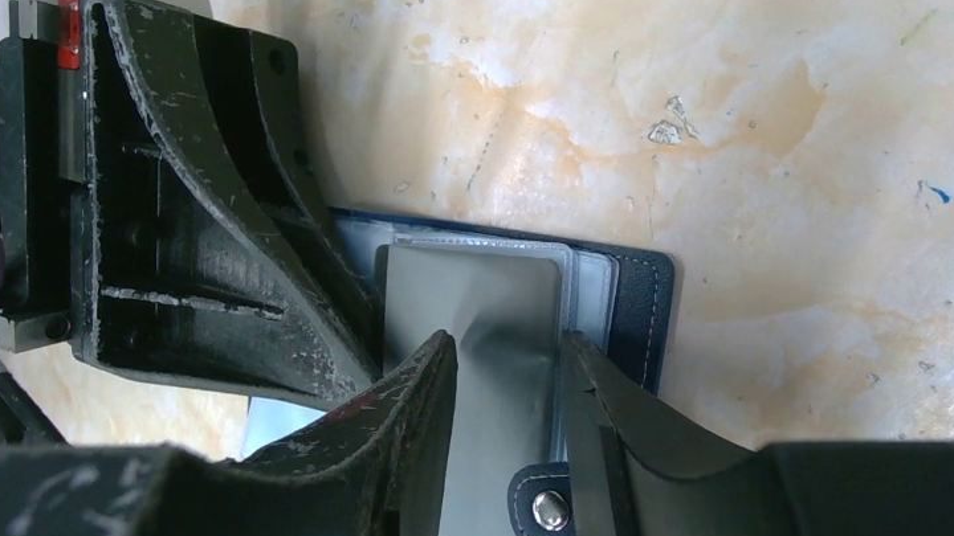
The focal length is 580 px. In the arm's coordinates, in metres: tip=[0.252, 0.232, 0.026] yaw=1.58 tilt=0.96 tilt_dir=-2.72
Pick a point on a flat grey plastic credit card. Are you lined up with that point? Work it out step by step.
Flat grey plastic credit card: at (480, 312)
Where the gripper would land if lowered vertically: (522, 338)
Offset right in the picture ≈ -0.013 m
Offset up in the picture ≈ 0.006 m
Picture right, in the arm's axes = (cos(yaw), sin(yaw)) = (cos(1.58), sin(1.58)) = (-0.009, 1.000)
Picture up, in the arm's axes = (-sin(yaw), cos(yaw)) = (-1.000, -0.009)
Move = offset right × picture right + offset up × picture up = -0.013 × (-0.009, 1.000) + 0.006 × (-1.000, -0.009) = (-0.006, -0.013) m
New position = tip + move = (0.252, 0.232) + (-0.006, -0.013) = (0.246, 0.219) m
Length of the move = √((-0.006)² + (-0.013)²) = 0.014 m
Lined up (within 0.02 m)? 0.014 < 0.02, so yes
